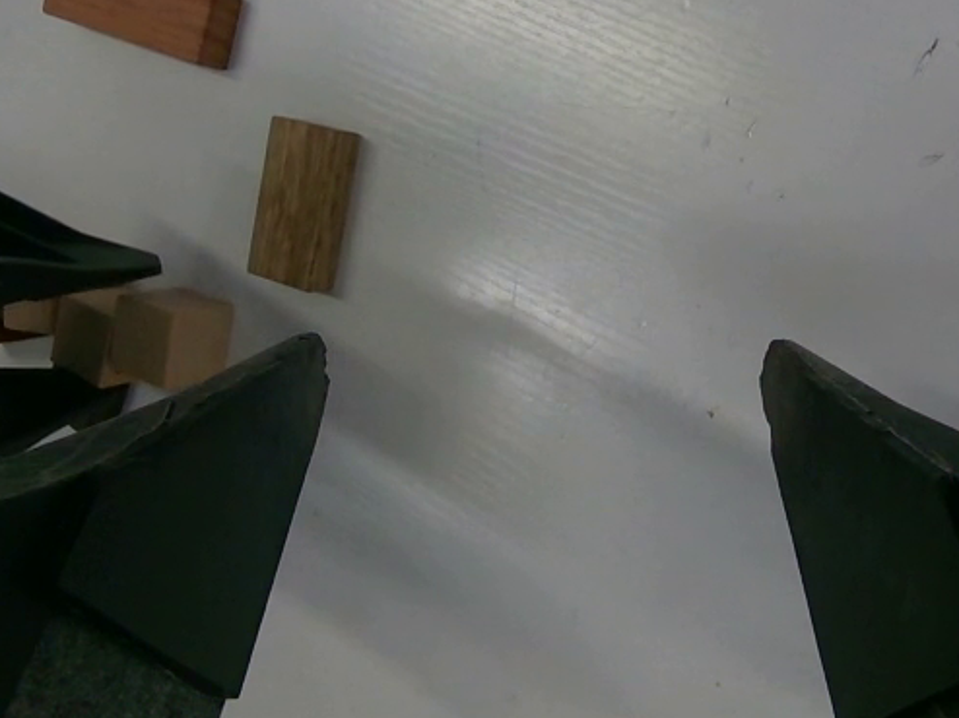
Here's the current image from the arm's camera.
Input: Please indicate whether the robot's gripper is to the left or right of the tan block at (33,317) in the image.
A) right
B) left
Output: A)
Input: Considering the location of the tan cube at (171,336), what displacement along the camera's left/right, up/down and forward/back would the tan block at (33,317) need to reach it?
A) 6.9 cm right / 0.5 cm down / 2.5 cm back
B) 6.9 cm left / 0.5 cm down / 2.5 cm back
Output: A)
